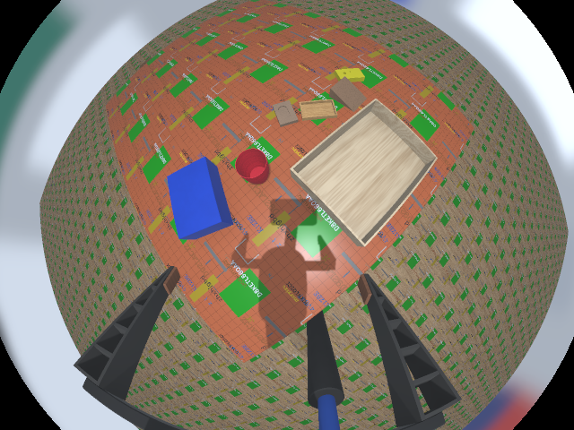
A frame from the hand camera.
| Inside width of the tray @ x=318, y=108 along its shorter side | 5 centimetres |
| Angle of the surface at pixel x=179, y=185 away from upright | 90° |
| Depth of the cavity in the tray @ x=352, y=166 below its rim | 5 centimetres |
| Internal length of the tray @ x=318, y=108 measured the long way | 8 centimetres |
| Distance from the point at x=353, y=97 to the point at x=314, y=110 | 11 centimetres |
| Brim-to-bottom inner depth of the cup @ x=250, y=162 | 7 centimetres |
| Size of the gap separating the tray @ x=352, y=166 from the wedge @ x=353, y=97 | 2 centimetres |
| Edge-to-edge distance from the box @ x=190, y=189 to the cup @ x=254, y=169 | 6 centimetres |
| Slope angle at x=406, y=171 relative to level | 0° |
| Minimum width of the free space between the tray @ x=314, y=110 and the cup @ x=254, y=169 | 14 centimetres |
